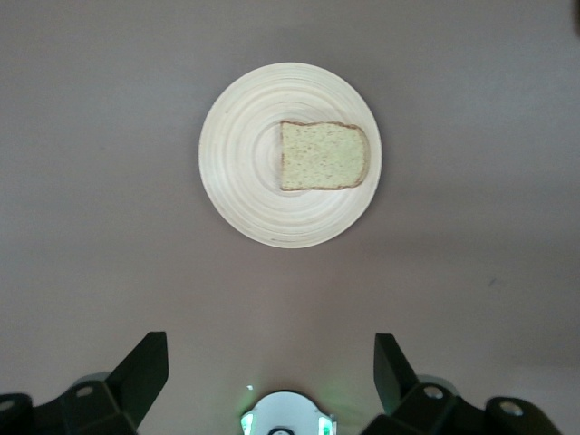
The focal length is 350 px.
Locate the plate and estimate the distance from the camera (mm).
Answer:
(244, 180), 619 mm

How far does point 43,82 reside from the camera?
2.023ft

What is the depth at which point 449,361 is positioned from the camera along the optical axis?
27.11 inches

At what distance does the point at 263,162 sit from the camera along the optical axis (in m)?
0.617

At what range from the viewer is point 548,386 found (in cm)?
68.6

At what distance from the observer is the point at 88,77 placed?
0.610 metres

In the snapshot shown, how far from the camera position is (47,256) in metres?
0.696

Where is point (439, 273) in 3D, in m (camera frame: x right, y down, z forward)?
(0.271, 0.096, 0.649)

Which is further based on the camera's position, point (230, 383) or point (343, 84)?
point (230, 383)

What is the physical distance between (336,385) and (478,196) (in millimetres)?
461

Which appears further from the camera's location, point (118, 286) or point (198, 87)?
point (118, 286)

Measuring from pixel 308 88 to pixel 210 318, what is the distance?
1.551 ft

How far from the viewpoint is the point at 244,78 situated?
562 millimetres

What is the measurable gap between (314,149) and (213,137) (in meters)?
0.172

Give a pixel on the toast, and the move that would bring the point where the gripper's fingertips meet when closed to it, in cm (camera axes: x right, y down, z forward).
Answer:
[322, 157], offset (5.9, -16.8, 41.8)

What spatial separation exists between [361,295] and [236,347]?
274 mm

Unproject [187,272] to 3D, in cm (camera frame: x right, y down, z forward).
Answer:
(-20.6, 9.9, 68.5)

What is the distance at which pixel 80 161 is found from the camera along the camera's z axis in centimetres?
64.6

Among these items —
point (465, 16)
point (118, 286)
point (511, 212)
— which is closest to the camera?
point (465, 16)
